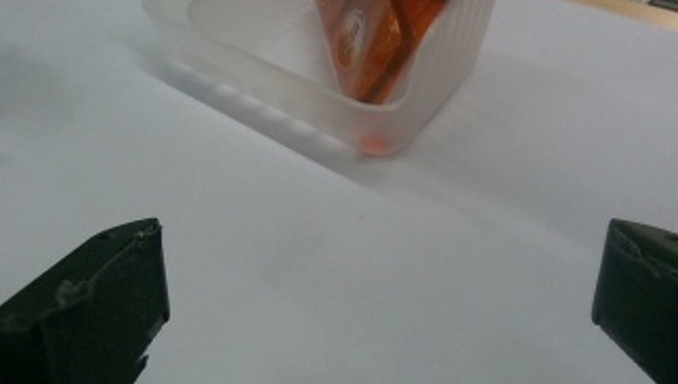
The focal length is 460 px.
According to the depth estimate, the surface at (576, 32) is 35.7 centimeters from the camera.
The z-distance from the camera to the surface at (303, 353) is 22.3 centimeters.
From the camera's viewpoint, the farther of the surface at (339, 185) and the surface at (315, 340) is the surface at (339, 185).
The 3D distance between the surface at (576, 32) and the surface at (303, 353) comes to 31.7 centimeters.
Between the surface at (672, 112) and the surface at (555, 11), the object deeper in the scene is the surface at (555, 11).
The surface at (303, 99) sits 28.4 centimeters from the camera.
